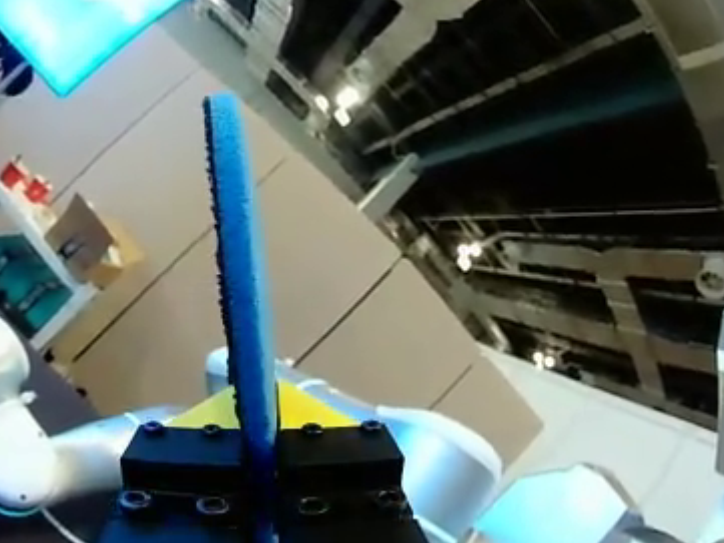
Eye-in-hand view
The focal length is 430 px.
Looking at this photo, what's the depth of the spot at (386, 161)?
Roughly 8.71 m
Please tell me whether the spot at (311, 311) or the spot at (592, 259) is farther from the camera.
The spot at (592, 259)
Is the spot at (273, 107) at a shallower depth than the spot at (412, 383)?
No
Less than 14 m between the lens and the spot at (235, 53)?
Yes
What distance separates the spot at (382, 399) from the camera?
Roughly 2.19 m
